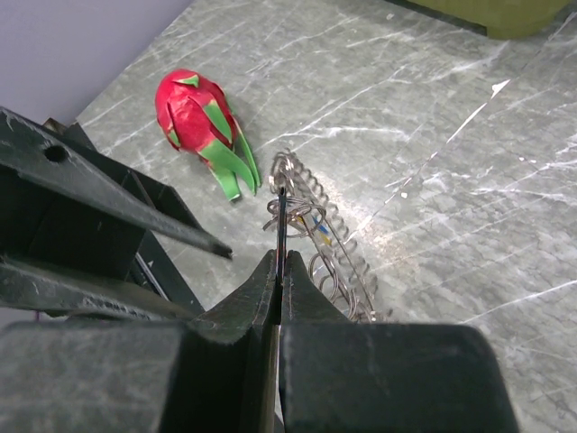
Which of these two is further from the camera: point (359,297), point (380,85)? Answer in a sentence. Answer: Out of point (359,297) and point (380,85), the one further from the camera is point (380,85).
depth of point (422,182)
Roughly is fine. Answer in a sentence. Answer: From where the picture was taken, point (422,182) is about 0.38m away.
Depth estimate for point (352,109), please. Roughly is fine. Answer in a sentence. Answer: The picture puts point (352,109) at a depth of 0.44m.
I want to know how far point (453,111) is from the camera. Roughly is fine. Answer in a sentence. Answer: Measured from the camera, point (453,111) is 0.40m away.
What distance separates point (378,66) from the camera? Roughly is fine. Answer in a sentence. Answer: The range from the camera to point (378,66) is 0.45m.
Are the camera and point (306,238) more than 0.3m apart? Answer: Yes.
